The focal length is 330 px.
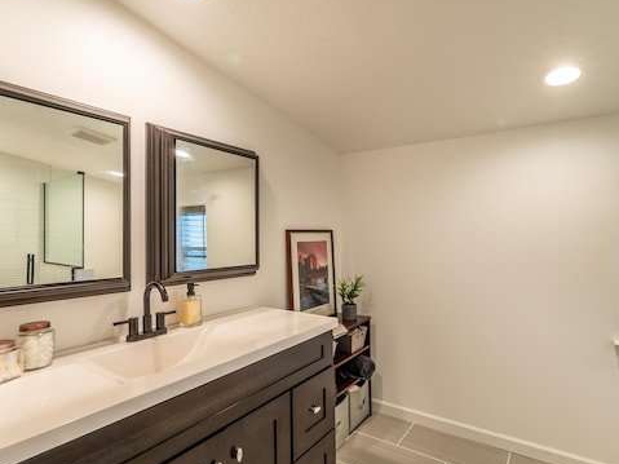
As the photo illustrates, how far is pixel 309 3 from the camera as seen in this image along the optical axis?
1.37 metres

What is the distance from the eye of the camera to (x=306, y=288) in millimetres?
2389

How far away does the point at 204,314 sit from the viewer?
5.96ft

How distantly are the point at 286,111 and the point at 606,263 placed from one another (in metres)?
2.18

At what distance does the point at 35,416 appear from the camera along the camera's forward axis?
0.88m

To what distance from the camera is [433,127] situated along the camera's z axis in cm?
216

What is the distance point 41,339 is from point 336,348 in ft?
5.58

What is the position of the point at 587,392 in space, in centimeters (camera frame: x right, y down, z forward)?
(166, 96, 176)

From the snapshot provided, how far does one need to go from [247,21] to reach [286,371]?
5.01 ft

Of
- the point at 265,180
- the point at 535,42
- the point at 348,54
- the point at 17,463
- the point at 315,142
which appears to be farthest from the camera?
the point at 315,142

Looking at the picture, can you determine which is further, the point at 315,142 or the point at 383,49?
the point at 315,142

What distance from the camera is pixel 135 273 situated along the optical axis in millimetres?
1553

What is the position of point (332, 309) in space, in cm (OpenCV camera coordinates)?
(20, 62, 263)

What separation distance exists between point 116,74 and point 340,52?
0.99 meters

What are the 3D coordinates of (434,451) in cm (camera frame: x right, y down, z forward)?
(84, 146, 208)

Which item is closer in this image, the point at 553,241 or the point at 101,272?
the point at 101,272

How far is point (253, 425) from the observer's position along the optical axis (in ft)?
4.14

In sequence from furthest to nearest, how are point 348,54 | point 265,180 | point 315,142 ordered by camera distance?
point 315,142, point 265,180, point 348,54

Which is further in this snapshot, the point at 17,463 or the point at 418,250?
the point at 418,250

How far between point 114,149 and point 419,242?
1925mm

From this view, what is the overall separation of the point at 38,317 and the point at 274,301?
1.16 m

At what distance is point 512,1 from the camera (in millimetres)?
1174

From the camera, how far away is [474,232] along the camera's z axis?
2.16 meters
